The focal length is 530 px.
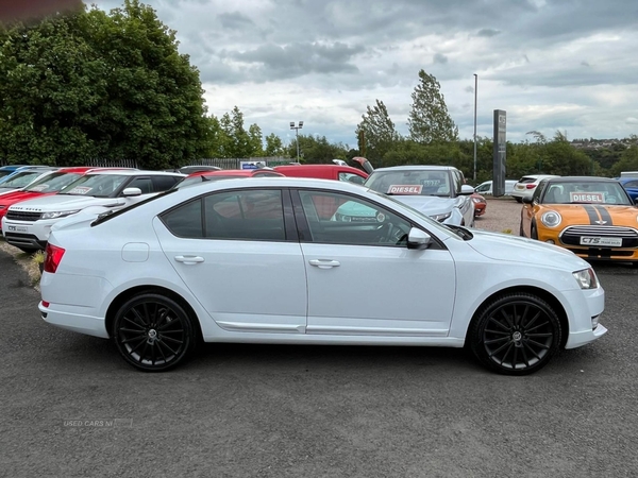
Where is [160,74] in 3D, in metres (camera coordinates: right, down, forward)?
(-8.39, -8.67, 27.88)

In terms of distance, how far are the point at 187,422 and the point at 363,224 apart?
198cm

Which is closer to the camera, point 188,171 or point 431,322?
point 431,322

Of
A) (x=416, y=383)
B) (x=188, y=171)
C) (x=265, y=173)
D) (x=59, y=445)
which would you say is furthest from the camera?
(x=188, y=171)

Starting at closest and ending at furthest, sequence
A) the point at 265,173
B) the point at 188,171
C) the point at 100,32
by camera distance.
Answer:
the point at 265,173
the point at 188,171
the point at 100,32

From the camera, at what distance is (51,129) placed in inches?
925

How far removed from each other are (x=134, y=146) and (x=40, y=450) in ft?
84.3

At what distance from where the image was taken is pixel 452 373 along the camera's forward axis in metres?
4.26

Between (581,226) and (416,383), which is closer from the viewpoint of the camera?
(416,383)

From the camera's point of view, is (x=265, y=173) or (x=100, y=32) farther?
(x=100, y=32)

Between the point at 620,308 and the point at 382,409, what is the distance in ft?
13.0

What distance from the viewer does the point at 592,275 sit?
439cm

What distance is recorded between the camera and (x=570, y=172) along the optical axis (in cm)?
3634

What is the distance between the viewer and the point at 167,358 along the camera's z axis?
4266 millimetres

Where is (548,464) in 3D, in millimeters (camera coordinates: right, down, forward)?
(1292, 1274, 2979)

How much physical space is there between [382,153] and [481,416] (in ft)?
170

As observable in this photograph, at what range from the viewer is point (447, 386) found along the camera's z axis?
4020mm

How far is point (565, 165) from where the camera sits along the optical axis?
37.2 metres

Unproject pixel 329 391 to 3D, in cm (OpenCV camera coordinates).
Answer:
(8, 114, 395)

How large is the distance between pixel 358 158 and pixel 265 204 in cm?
1288

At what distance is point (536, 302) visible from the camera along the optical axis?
4.13 m

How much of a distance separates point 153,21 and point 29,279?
24.1 meters

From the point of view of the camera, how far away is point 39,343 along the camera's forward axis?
5043 mm
